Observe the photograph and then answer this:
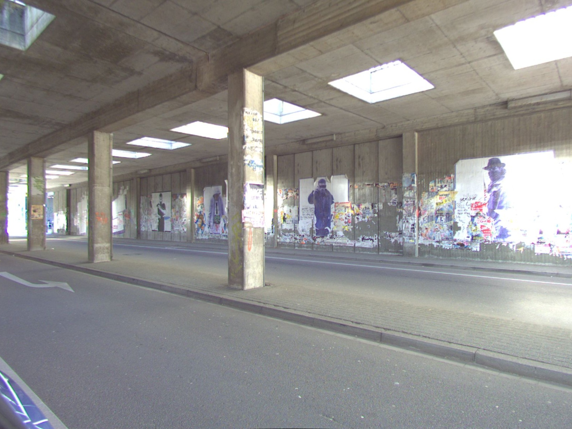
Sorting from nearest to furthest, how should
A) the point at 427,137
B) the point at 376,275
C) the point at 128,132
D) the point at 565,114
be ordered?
the point at 376,275 → the point at 565,114 → the point at 427,137 → the point at 128,132

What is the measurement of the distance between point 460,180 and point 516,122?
2314 mm

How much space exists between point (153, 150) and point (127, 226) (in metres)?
12.5

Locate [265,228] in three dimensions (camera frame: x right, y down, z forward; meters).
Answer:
(-0.40, 0.27, 7.08)

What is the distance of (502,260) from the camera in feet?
36.3

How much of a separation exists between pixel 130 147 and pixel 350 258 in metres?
11.6

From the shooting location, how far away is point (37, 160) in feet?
53.4

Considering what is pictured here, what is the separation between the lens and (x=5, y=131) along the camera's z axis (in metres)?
14.0

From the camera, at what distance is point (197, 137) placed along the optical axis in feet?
49.5

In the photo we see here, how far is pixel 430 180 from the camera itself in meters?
12.6

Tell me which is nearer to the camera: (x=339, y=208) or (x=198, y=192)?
(x=339, y=208)

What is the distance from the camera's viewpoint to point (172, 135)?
14.8 m

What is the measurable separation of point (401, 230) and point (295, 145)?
6251 mm

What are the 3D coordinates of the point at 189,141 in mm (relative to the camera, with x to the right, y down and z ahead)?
(-4280, -3160, 15966)

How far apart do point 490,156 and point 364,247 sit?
5574mm

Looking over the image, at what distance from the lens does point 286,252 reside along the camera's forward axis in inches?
628

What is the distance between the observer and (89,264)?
11359 millimetres

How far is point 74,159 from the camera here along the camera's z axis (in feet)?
67.0

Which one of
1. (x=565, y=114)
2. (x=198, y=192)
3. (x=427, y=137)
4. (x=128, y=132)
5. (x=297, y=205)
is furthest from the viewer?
(x=198, y=192)

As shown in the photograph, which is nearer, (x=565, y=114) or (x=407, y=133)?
(x=565, y=114)

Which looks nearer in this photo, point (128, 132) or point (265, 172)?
point (265, 172)

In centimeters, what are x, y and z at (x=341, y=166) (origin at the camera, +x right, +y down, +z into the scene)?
(238, -200, 1513)

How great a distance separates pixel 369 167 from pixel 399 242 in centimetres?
312
